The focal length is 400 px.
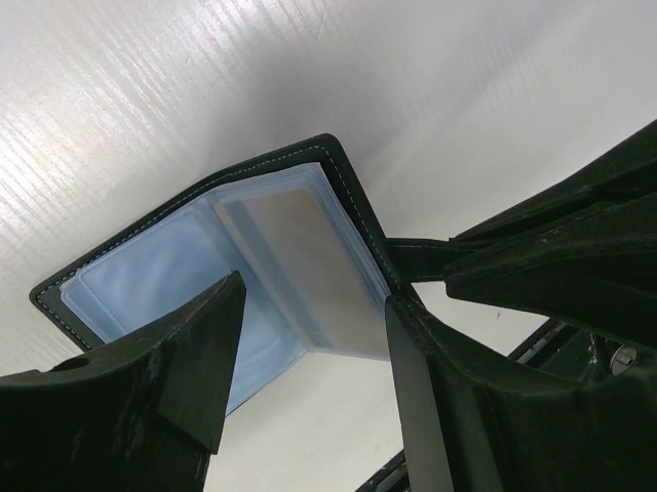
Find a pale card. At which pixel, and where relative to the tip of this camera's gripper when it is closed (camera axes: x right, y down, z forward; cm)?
(303, 269), offset (-0.5, -1.2, 1.0)

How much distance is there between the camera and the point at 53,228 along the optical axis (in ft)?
0.512

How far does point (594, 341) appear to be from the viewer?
30.8 cm

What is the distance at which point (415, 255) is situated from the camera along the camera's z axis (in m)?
0.130

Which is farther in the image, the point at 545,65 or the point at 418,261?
the point at 545,65

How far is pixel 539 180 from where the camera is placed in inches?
9.49

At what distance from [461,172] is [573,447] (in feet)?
0.634

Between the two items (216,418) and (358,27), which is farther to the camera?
(358,27)

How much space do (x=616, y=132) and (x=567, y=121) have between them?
4.6cm

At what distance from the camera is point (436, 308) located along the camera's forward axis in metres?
0.240

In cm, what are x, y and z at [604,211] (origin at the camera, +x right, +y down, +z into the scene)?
(6.0, -0.9, 8.7)

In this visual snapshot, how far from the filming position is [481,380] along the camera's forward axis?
6.6 cm

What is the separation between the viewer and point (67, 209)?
156 millimetres

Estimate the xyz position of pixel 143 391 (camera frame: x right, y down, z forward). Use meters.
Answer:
(-0.035, 0.026, 0.073)

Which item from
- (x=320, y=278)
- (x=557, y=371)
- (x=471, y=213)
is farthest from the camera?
(x=557, y=371)

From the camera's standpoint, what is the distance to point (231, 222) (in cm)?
16.8

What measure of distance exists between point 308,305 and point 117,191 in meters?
0.091

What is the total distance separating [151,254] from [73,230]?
31 millimetres
